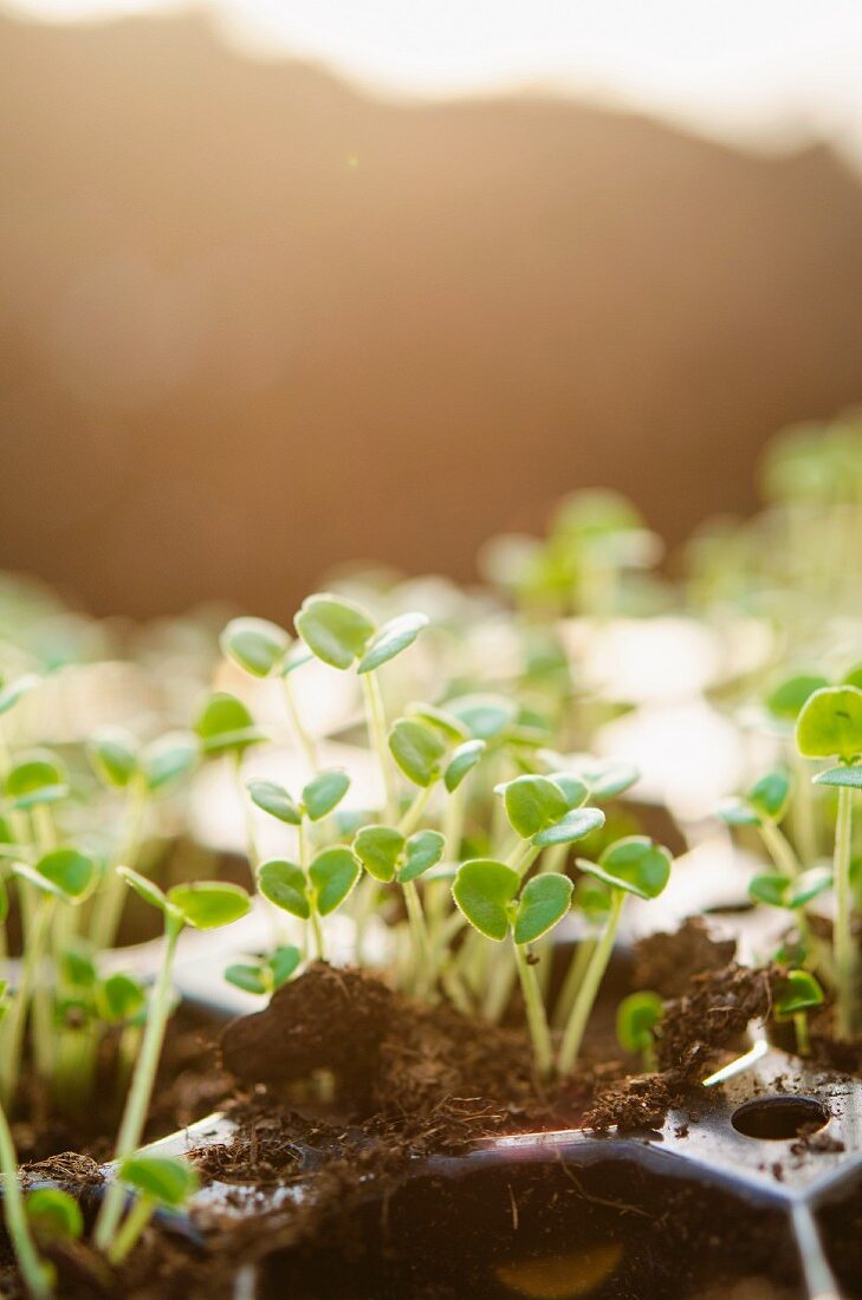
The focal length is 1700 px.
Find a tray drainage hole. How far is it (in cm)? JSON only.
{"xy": [781, 1118], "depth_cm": 18.1}
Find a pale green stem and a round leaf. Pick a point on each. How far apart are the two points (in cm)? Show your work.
Pale green stem: pixel (141, 1084), depth ≈ 17.1 cm
Round leaf: pixel (486, 895), depth ≈ 17.2 cm
Offset in the image plane ≈ 4.0 cm
Depth offset = 17.2 - 17.1 = 0.1 cm
Total distance = √(offset in the image plane² + depth offset²) = √(4.0² + 0.1²) = 4.0 cm
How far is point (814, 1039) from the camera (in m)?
0.192
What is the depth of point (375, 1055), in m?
0.191
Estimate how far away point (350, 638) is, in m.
0.183
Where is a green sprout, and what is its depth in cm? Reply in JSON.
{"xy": [177, 917], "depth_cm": 17.3}
